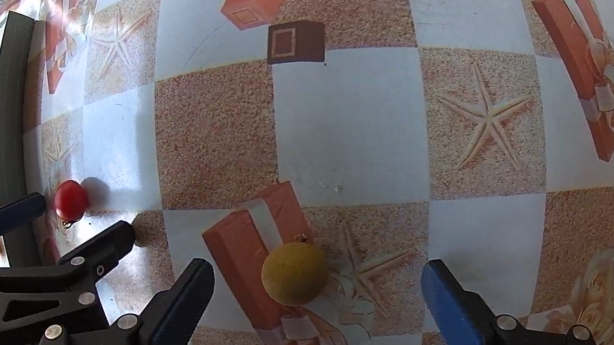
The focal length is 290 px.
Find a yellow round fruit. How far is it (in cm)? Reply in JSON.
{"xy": [294, 273], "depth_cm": 12.1}
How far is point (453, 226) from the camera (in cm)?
13.3
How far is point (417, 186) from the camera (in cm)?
13.4
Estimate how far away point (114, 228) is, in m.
0.126
